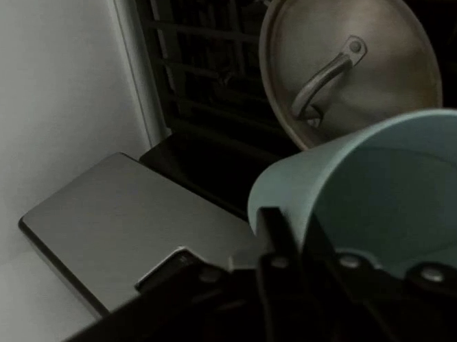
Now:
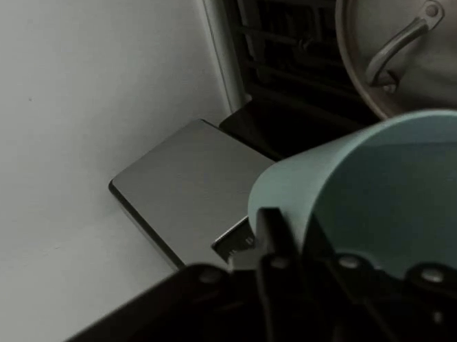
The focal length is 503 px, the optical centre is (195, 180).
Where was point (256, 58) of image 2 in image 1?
[176, 92]
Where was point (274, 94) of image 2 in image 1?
[196, 128]
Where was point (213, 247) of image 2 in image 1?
[137, 288]
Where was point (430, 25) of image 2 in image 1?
[354, 60]
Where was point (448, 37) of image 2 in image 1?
[370, 73]
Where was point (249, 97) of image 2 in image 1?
[169, 131]
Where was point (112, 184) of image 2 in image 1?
[22, 221]
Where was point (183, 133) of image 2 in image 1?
[101, 168]
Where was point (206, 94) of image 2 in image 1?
[124, 128]
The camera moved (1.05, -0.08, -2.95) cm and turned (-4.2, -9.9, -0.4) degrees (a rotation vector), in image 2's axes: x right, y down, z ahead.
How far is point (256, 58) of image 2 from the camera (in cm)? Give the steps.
In image 1: (176, 92)
Lens distortion: small
Without the rotation = (176, 92) rotated by (4.2, 9.9, 0.4) degrees = (265, 53)
Disparity in x = 265 - 256 = 9 px, too small to triangulate
Estimated depth ≈ 76.3 cm
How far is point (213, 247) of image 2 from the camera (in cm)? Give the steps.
In image 1: (137, 288)
Lens distortion: small
Without the rotation = (137, 288) rotated by (4.2, 9.9, 0.4) degrees = (224, 249)
Disparity in x = 224 - 213 = 11 px
Pixels from centre = 224 - 195 = 29 px
Depth = (focal length * move right - pixels from centre * move ahead) / disparity = (503 * 1.05 - 29 * (-2.95)) / 11 = (528.15 - (-85.55)) / 11 = 613.7 / 11 = 55.8 cm
